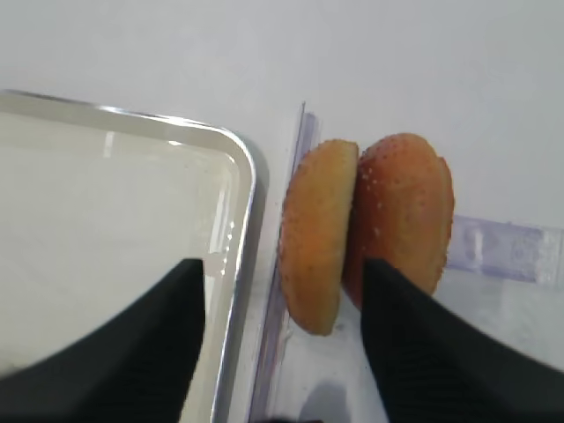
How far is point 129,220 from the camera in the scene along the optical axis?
0.873ft

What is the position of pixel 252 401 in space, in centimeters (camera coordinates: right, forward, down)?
(-1.9, 26.1, 12.2)

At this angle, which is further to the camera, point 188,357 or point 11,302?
point 11,302

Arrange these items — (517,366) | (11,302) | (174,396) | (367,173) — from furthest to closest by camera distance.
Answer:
(11,302)
(367,173)
(174,396)
(517,366)

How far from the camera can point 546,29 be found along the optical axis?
10.92 inches

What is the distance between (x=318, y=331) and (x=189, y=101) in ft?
0.553

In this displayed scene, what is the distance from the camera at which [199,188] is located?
10.54 inches

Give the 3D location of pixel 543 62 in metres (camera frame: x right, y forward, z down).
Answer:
(0.164, 0.276, -0.086)

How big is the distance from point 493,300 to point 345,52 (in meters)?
0.182

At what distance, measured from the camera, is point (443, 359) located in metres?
0.071

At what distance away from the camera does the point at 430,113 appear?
0.901 ft

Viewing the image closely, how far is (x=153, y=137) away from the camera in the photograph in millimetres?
267

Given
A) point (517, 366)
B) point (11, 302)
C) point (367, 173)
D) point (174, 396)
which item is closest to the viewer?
point (517, 366)

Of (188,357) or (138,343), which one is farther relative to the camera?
(188,357)

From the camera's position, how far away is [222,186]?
0.268m

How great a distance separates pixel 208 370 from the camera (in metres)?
0.258

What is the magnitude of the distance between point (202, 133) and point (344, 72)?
101 mm

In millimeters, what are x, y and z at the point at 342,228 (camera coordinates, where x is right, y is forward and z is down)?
(23, 169, 12)

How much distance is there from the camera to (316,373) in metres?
0.264

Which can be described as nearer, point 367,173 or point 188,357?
point 188,357

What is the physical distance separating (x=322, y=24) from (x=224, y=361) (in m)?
0.221

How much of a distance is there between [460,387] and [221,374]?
0.702 feet

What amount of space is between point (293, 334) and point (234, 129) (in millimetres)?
134
